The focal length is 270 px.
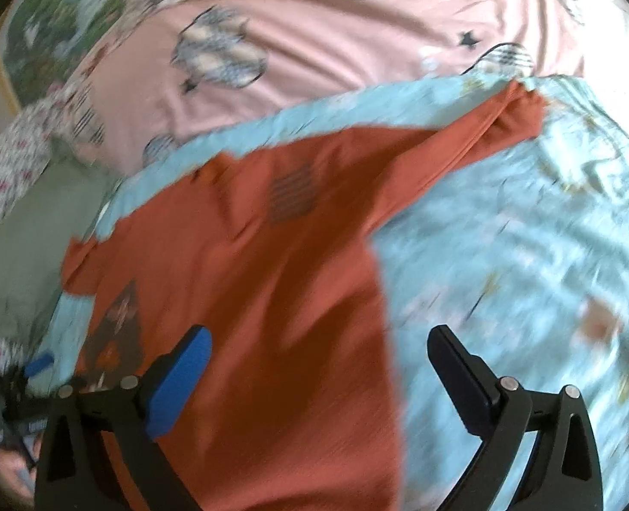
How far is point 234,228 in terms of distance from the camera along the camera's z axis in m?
0.356

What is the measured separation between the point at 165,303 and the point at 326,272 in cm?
22.7

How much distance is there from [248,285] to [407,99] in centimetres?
38.7

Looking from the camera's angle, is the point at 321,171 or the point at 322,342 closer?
the point at 322,342

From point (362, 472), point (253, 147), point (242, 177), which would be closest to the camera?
point (362, 472)

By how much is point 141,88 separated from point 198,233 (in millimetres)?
413

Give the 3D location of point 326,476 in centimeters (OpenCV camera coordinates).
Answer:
(0.7, 13.5, 11.9)

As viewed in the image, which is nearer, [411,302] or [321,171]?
[411,302]

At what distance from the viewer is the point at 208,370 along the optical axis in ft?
0.684

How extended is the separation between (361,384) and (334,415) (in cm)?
2.6

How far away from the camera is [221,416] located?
17.2 centimetres

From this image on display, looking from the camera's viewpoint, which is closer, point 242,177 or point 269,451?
point 269,451

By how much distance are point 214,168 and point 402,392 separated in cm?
42.0

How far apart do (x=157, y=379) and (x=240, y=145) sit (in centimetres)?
48.2

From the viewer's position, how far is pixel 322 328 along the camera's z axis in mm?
199

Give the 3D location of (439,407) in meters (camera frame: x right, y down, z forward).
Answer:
(0.080, 0.098, 0.136)

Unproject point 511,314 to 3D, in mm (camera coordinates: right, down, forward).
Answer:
(147, 45, 154)

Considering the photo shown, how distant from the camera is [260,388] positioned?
181 mm

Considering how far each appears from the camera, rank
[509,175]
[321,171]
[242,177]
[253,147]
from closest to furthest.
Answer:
[509,175] < [321,171] < [242,177] < [253,147]

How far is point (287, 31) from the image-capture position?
1.137 feet

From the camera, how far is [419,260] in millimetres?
220

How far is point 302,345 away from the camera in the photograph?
0.195 m

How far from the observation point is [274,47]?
1.206ft
